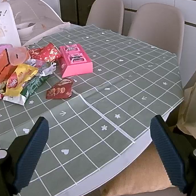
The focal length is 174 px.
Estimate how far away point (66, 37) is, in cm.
86.4
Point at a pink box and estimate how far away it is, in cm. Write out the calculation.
Position in the image: (74, 61)
Edge pixels: (62, 61), (90, 58)
Apparent size = √((90 − 62)² + (61 − 58)²) = 28 px
Physical size ≈ 9.0 cm
Distance = focal length × physical size / apparent size = 174 × 9.0 / 28 = 55.9 cm
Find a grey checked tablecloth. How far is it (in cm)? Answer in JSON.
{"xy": [89, 99], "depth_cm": 44.8}
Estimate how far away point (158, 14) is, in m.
1.121
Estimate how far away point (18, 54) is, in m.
0.459
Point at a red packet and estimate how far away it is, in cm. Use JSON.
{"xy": [59, 90], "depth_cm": 45.9}
